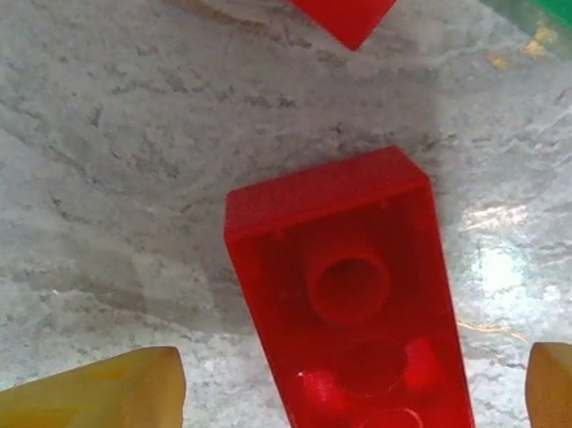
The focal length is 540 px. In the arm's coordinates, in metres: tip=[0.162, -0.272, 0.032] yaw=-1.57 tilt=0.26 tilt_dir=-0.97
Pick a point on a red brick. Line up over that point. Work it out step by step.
Red brick: at (351, 323)
Spot straight below the gripper: (352, 375)
Error right in the picture ≈ -0.001 m
Error up in the picture ≈ 0.011 m
Picture right, in the arm's axes = (cos(yaw), sin(yaw)) = (cos(-1.57), sin(-1.57)) = (0.001, -1.000)
Picture up, in the arm's axes = (-sin(yaw), cos(yaw)) = (1.000, 0.001)
Move = error right * picture right + error up * picture up = -0.001 * (0.001, -1.000) + 0.011 * (1.000, 0.001) = (0.011, 0.001) m
New position = tip + move = (0.162, -0.272) + (0.011, 0.001) = (0.173, -0.271) m
Distance to move = sqrt(0.011^2 + 0.001^2) = 0.011 m
Lined up already (within 0.02 m)? 0.011 < 0.02, so yes
